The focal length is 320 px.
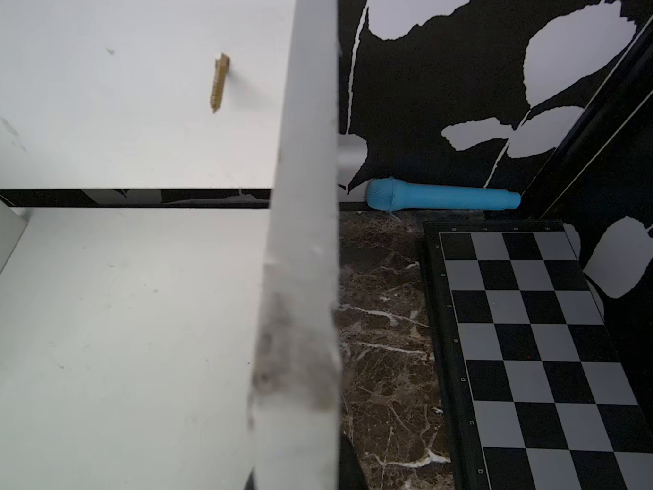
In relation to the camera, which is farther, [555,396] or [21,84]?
[555,396]

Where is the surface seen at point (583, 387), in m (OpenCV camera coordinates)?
(0.261, 0.137, 0.341)

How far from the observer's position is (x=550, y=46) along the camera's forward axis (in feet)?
1.160

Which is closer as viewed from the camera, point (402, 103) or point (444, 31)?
point (444, 31)

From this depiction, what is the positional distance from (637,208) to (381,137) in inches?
11.33

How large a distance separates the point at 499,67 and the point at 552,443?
0.359 metres

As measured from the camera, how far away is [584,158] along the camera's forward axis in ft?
1.431

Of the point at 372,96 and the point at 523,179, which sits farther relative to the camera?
the point at 523,179

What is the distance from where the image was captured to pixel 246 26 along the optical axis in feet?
0.465

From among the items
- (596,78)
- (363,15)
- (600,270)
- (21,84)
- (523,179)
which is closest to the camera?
(21,84)

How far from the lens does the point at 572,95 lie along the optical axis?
39.5cm

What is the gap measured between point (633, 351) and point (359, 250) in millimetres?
324

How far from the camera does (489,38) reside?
34.5 cm

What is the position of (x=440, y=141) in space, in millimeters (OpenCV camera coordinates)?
(148, -126, 444)

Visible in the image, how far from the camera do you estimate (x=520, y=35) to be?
344 mm

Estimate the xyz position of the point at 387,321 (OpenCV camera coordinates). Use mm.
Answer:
(78, 94, 419)

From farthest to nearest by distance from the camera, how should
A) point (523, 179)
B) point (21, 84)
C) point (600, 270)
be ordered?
point (523, 179), point (600, 270), point (21, 84)

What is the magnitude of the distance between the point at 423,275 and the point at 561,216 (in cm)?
21.9

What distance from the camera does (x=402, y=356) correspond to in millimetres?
395

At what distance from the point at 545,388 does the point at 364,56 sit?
0.374 m

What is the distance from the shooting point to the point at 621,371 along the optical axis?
35.0 cm

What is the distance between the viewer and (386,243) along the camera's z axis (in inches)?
18.89

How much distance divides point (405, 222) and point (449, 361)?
0.209 m
